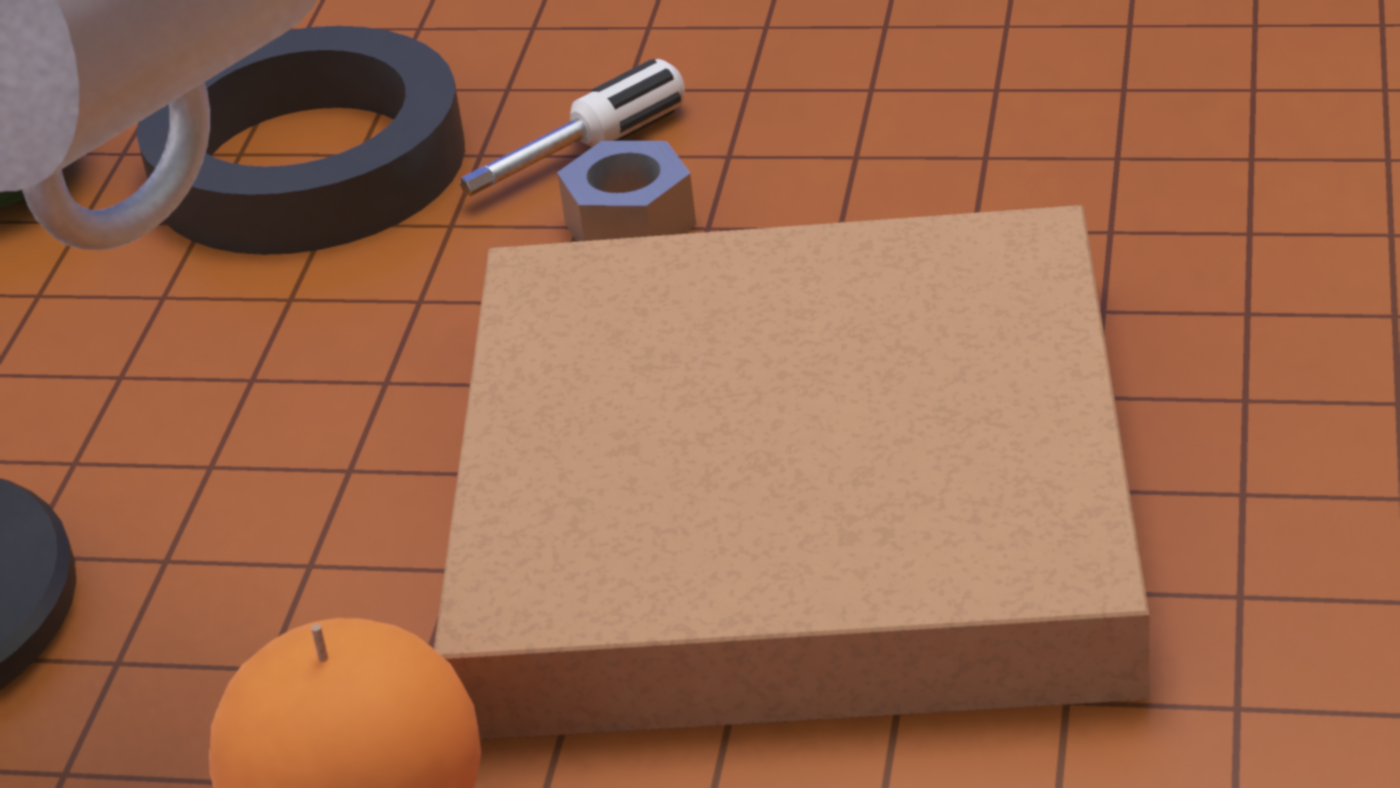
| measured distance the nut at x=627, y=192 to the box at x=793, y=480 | 0.18 metres |
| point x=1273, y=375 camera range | 0.85 metres |
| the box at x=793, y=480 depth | 0.78 metres |
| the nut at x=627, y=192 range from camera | 0.93 metres |
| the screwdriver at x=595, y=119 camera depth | 0.98 metres |
